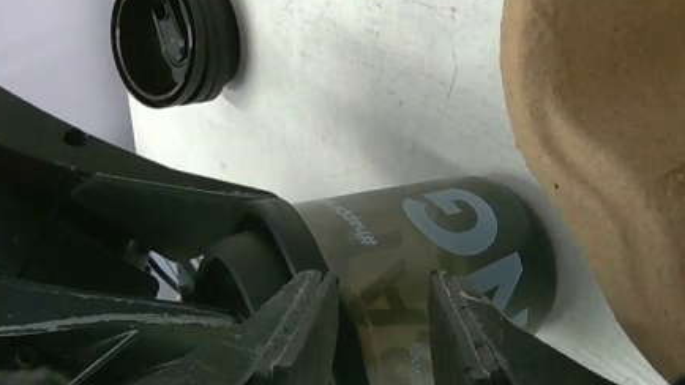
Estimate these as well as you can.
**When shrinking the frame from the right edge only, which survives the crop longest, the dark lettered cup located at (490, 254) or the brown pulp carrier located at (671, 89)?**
the dark lettered cup

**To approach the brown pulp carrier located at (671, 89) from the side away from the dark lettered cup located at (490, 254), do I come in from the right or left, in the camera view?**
right

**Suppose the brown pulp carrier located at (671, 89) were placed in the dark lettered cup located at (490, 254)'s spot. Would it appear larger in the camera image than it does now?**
no

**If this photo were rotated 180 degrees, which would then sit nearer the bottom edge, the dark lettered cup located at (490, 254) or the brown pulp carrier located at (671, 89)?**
the brown pulp carrier

